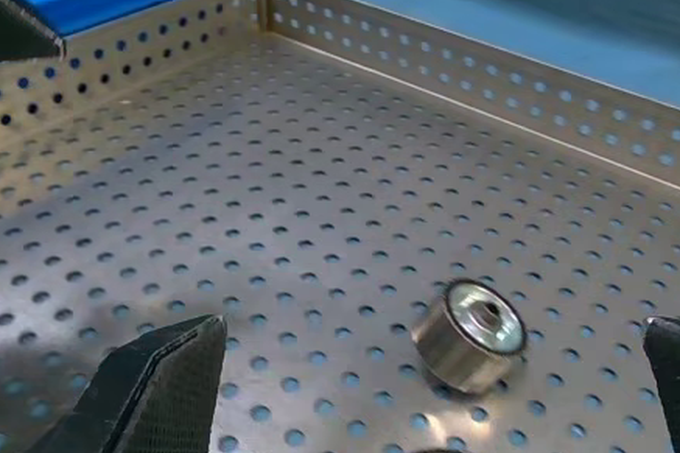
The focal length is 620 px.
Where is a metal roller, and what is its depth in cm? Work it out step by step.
Position in the image: (470, 338)
Edge pixels: (435, 376), (505, 299)
Span in pixels = √((505 - 435)² + (376 - 299)²) = 104 px
Real span ≈ 3.7 cm
Depth = focal length · real span / span in pixels = 620 · 3.7 / 104 = 22.1 cm
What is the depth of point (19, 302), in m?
0.241
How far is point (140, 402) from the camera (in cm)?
7.0
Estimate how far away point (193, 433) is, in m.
0.086
